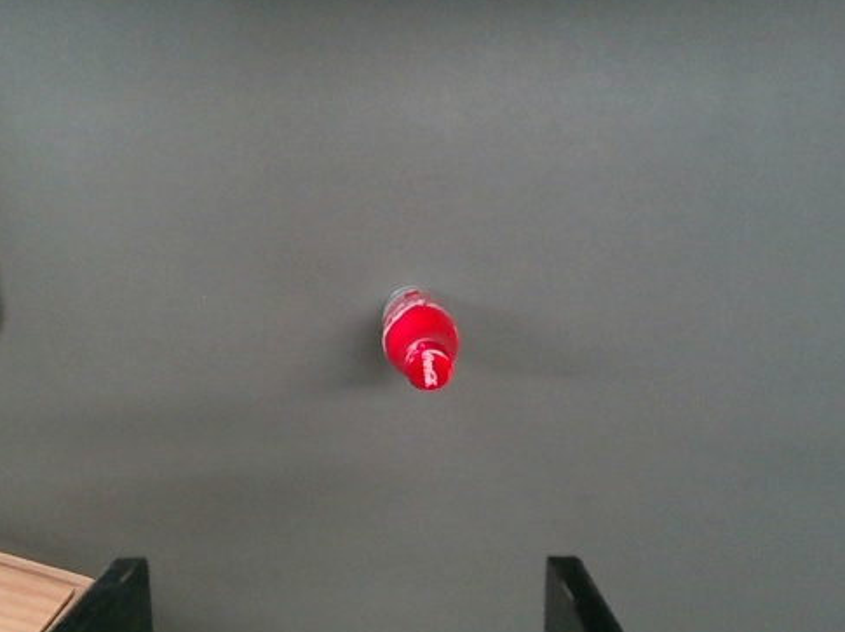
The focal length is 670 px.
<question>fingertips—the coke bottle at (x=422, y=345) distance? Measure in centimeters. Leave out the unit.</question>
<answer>25.1</answer>
